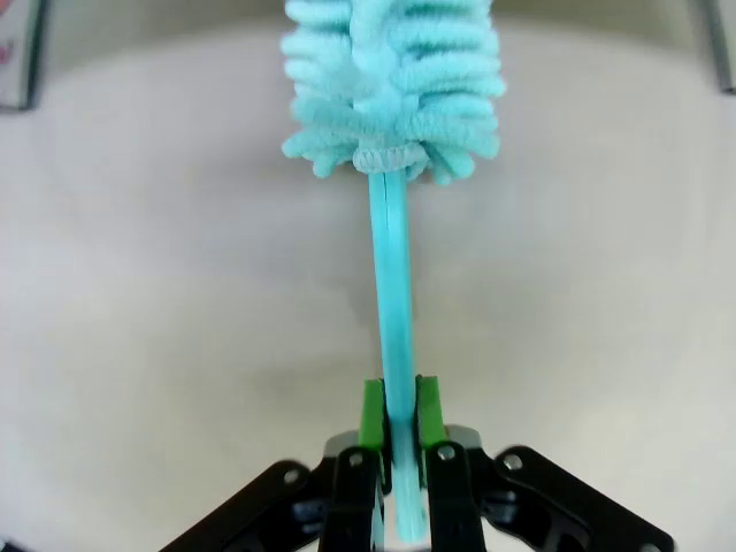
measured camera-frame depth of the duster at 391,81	128 millimeters
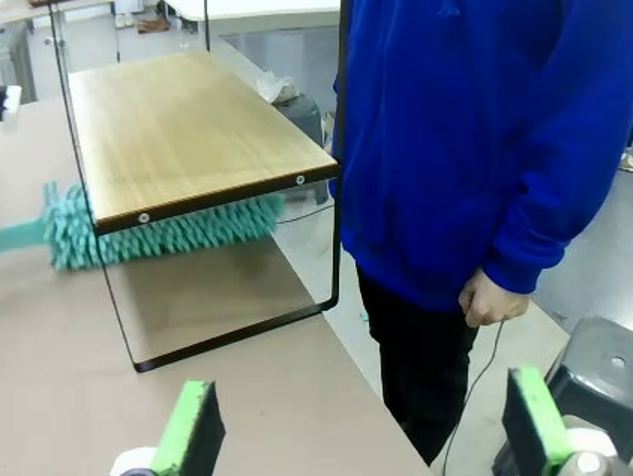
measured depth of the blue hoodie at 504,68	479 millimeters
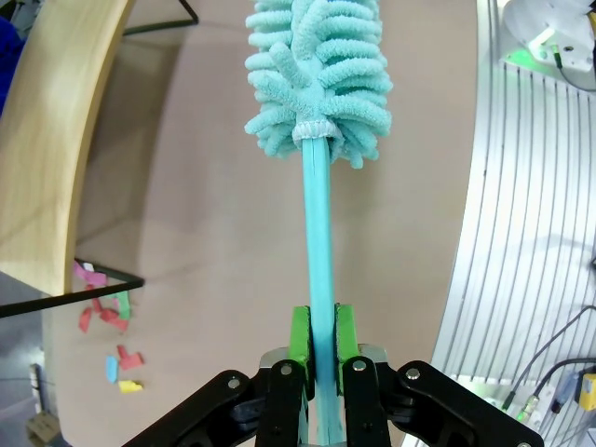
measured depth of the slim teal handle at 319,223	133 millimeters
